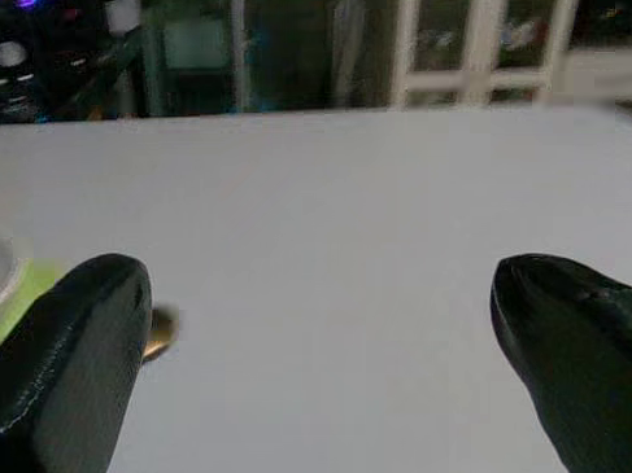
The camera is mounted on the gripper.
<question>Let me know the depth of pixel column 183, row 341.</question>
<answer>12.2 inches.</answer>
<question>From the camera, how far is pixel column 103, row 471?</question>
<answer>3.1 inches from the camera.</answer>
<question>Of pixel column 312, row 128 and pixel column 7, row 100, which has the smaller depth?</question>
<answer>It's pixel column 312, row 128.</answer>
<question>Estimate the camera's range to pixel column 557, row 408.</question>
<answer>Pixel column 557, row 408 sits about 3.5 inches away.</answer>
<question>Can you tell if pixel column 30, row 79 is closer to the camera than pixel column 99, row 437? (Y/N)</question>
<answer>N.</answer>
